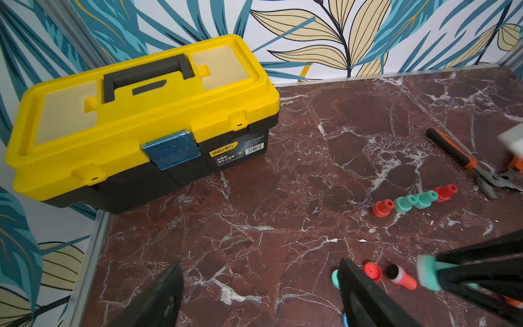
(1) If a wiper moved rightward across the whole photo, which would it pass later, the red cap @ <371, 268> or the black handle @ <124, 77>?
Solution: the red cap
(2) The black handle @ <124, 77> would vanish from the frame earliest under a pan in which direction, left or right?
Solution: right
